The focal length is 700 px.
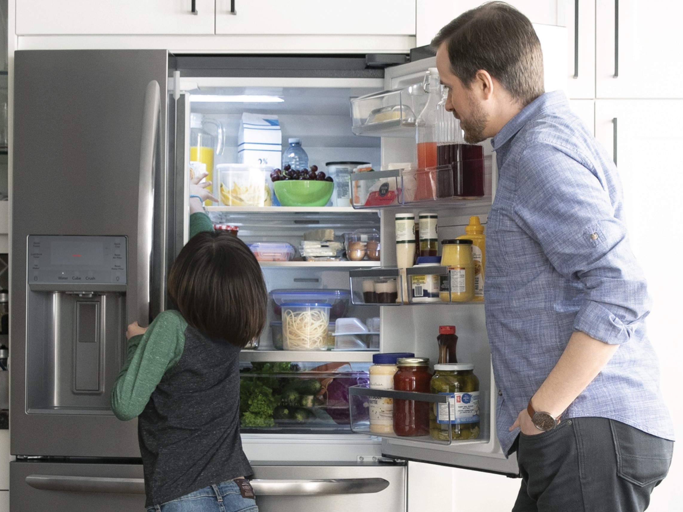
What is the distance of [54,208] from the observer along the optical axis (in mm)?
2003

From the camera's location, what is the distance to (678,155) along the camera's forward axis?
6.87 ft

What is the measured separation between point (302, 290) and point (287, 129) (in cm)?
58

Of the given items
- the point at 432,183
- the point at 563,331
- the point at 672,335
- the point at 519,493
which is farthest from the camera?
the point at 672,335

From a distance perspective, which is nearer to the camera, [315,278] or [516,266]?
[516,266]

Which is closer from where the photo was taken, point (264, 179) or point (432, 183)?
point (432, 183)

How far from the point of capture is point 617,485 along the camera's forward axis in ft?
3.74

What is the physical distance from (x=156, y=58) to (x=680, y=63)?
1543 mm

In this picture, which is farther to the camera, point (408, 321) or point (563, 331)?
point (408, 321)

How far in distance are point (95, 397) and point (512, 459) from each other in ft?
3.91

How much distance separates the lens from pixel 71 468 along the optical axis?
2.02 metres

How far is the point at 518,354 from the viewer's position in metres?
1.23

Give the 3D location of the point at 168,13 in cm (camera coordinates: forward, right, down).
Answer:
(206, -51, -71)

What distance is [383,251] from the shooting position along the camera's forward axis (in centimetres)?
204

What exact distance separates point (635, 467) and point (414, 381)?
727 mm

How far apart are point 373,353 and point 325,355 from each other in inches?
5.7

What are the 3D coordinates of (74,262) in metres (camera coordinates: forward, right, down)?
(2.00, -0.76, 0.02)

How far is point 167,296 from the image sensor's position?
2.06m

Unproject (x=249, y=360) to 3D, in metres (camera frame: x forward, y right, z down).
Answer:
(2.12, -0.28, 0.32)

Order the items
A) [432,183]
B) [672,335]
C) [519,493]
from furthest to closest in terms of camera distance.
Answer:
[672,335] → [432,183] → [519,493]

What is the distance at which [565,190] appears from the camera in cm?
110

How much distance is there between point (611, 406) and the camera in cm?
115

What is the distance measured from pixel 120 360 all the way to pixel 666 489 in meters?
1.66
